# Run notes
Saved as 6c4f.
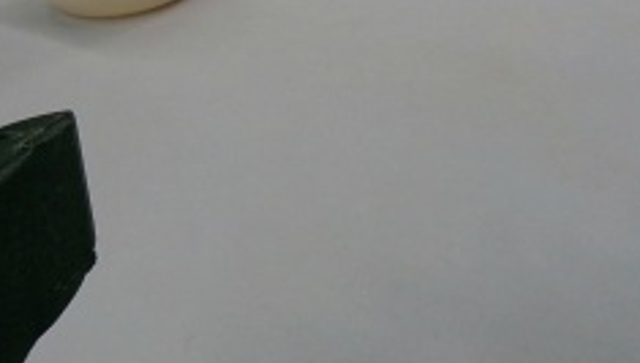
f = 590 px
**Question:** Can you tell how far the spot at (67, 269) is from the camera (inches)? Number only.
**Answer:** 3.3

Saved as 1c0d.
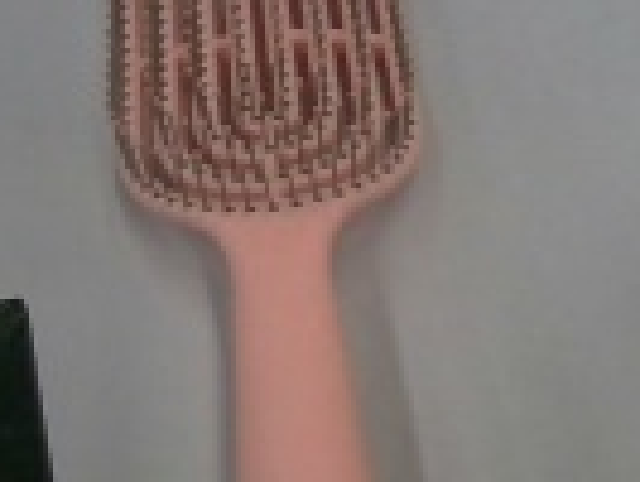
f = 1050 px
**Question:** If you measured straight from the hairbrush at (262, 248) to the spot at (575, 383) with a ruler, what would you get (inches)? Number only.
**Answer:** 2.9

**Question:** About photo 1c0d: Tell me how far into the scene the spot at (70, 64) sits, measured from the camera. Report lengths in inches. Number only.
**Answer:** 11.0

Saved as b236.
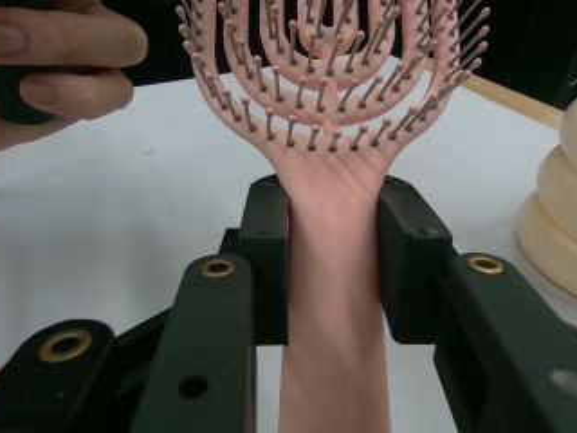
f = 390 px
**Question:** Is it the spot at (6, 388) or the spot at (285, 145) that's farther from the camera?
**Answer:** spot at (285, 145)

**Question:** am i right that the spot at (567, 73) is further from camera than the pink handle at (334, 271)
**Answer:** yes

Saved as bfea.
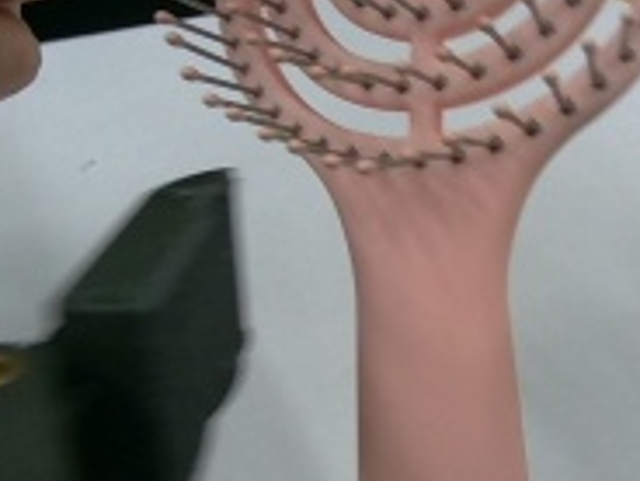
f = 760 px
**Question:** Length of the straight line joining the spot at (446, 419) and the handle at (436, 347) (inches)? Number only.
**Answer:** 0.4

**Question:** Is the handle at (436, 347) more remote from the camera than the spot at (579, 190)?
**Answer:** no

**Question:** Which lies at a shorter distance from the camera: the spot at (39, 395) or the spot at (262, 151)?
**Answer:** spot at (39, 395)

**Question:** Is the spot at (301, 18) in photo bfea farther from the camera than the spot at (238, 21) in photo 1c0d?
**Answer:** no

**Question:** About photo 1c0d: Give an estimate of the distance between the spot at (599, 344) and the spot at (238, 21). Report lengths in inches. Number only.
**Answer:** 4.6

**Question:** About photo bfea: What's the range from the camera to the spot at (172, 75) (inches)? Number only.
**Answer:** 16.8

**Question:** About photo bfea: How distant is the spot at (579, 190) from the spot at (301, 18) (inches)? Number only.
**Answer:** 9.7

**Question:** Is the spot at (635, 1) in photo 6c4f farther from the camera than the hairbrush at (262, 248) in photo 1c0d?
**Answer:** yes

